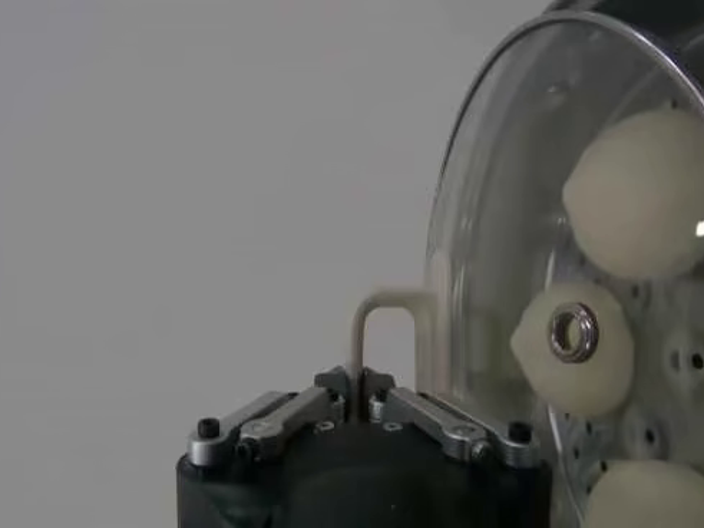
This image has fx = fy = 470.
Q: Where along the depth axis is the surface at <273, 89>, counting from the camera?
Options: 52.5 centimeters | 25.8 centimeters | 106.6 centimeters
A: 52.5 centimeters
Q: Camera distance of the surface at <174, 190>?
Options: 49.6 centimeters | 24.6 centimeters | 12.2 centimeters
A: 49.6 centimeters
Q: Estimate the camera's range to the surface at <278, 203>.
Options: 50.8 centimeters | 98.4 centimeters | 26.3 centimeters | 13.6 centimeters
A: 50.8 centimeters
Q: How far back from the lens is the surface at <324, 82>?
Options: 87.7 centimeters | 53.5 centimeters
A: 53.5 centimeters
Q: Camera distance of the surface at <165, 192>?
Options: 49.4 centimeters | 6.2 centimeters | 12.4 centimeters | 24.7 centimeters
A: 49.4 centimeters
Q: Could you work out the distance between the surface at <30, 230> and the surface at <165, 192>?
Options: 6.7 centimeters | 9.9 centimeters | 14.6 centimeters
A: 14.6 centimeters
